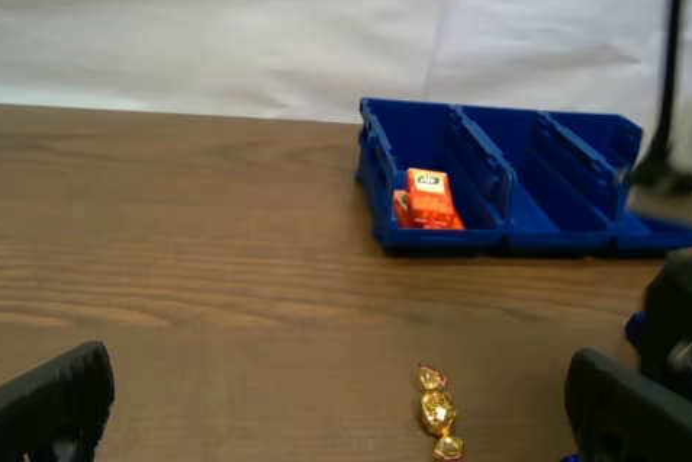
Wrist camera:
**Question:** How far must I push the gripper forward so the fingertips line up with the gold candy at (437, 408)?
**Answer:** 119 millimeters

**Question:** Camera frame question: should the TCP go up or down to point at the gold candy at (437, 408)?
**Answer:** down

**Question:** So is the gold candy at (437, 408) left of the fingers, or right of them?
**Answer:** right

